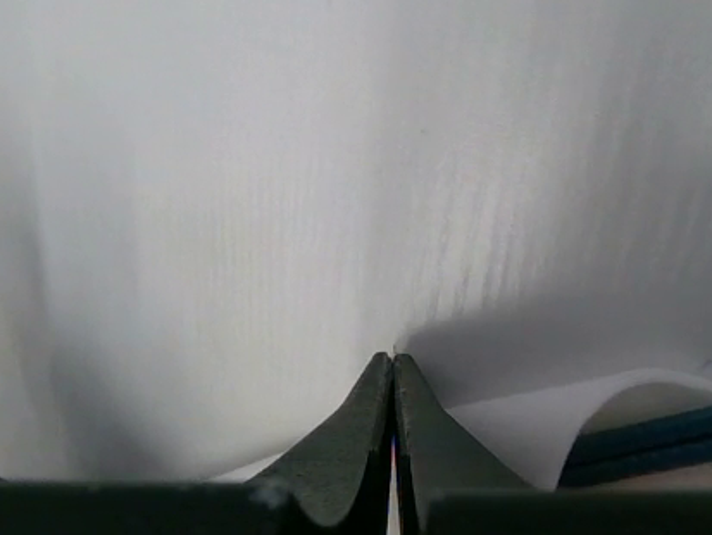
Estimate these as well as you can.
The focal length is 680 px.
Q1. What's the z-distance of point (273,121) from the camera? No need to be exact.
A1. ~0.16 meters

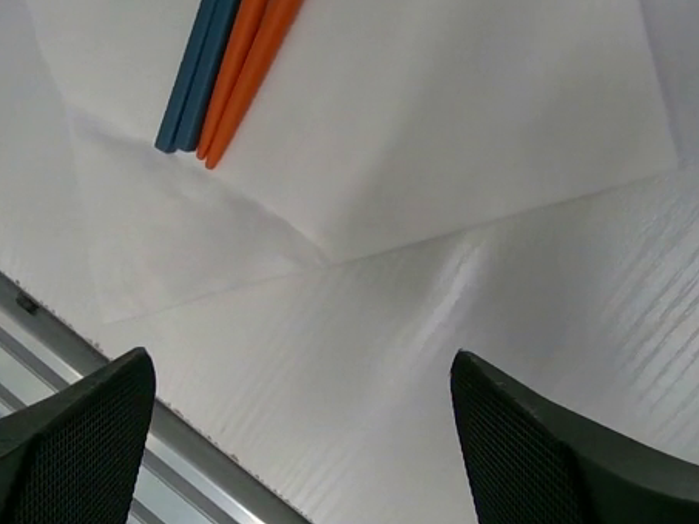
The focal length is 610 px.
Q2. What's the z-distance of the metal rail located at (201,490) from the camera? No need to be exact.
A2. ~0.26 meters

